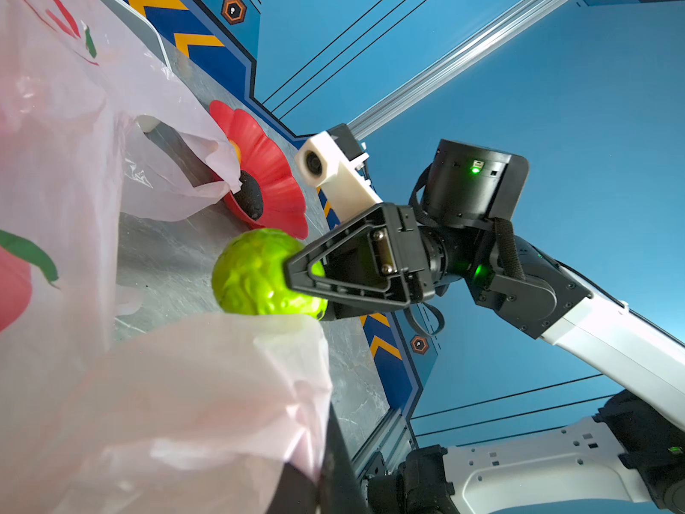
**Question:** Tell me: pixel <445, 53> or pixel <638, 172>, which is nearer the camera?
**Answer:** Pixel <638, 172>

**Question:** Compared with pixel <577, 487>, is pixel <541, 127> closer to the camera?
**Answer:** No

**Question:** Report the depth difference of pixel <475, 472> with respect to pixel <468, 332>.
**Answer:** -13.8 inches

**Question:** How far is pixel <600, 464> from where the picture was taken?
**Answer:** 13.1 inches

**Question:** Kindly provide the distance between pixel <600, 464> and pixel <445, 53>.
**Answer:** 33.1 inches

